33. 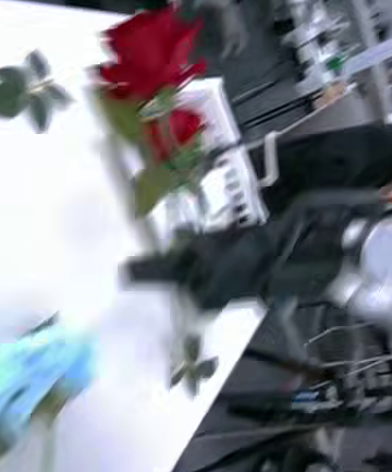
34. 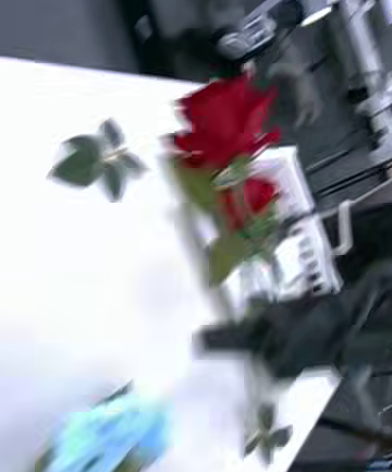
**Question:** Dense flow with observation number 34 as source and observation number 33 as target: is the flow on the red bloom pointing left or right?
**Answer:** Left

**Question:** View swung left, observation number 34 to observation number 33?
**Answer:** No

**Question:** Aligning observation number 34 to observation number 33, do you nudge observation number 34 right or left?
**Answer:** Left

